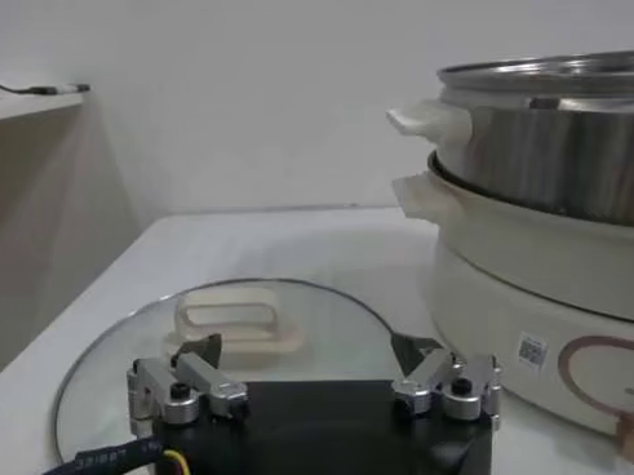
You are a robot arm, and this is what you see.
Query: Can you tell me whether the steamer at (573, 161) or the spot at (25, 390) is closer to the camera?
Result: From the camera's viewpoint, the closer of the steamer at (573, 161) and the spot at (25, 390) is the steamer at (573, 161).
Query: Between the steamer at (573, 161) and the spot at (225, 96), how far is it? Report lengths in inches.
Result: The spot at (225, 96) and the steamer at (573, 161) are 20.4in apart.
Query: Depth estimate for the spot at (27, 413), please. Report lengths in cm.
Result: Relative to the camera, the spot at (27, 413) sits at a depth of 31.5cm.
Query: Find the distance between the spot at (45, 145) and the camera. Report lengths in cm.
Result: The z-distance from the camera to the spot at (45, 145) is 65.5cm.
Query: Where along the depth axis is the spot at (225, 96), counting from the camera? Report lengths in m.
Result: Measured from the camera, the spot at (225, 96) is 0.636m away.
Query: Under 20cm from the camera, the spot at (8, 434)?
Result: No.
